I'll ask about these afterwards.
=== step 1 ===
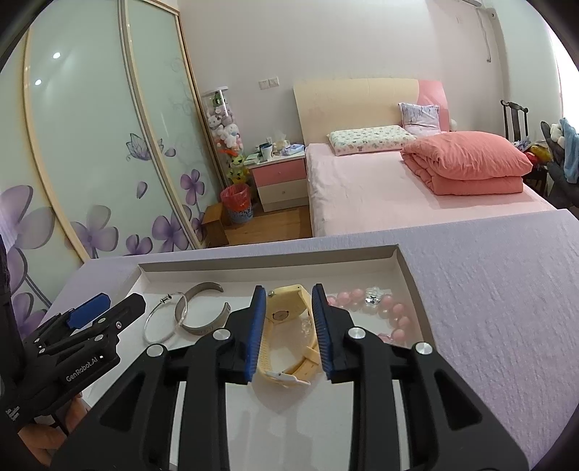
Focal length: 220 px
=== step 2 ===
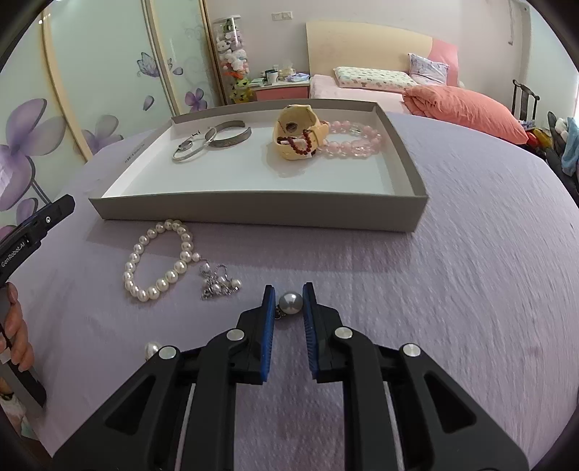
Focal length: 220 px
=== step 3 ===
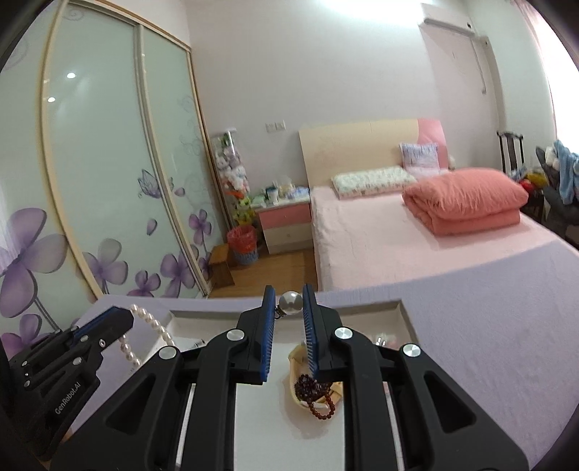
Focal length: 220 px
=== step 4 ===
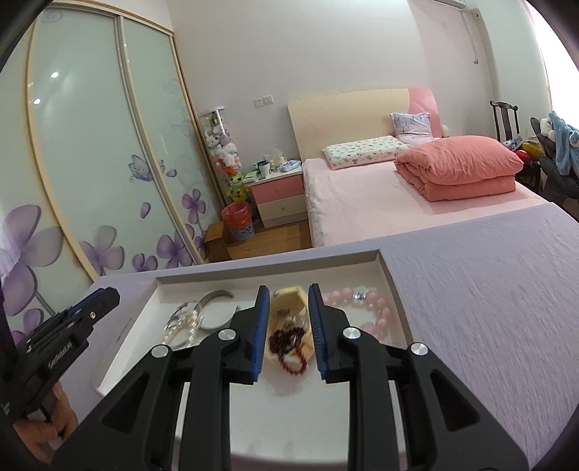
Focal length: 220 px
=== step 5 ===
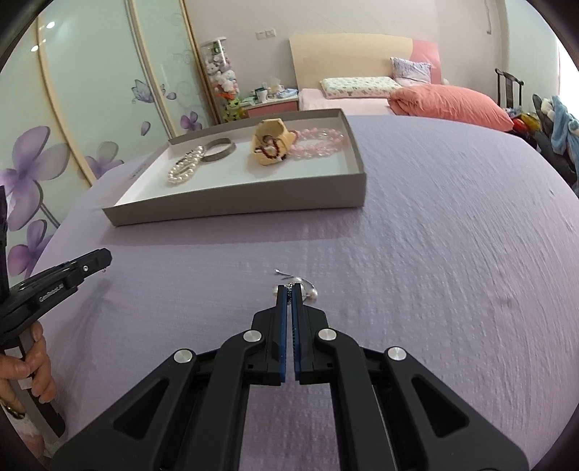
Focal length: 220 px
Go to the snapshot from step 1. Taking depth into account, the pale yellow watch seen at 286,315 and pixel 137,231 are 47.3 inches apart.
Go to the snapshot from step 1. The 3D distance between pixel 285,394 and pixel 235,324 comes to 3.9 inches.
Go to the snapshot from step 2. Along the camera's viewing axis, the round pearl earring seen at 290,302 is 4.7 inches out.
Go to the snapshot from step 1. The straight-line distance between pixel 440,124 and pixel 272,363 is 93.2 inches.
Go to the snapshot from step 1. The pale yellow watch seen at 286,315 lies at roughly 7.1 inches from the camera.
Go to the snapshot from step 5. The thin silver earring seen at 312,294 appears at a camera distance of 5.7 inches.
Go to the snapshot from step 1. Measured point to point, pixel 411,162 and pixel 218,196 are 67.3 inches apart.
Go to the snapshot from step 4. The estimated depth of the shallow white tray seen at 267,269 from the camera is 10.7 inches.
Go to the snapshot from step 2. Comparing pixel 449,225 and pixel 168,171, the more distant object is pixel 168,171.
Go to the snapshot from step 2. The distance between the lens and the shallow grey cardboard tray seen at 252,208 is 6.0 inches.
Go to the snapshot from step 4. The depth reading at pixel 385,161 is 60.6 inches.
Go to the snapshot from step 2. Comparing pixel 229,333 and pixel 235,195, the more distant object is pixel 235,195.
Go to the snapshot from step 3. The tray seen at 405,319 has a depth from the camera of 8.3 inches.
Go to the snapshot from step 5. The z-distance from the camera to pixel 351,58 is 59.8 inches.
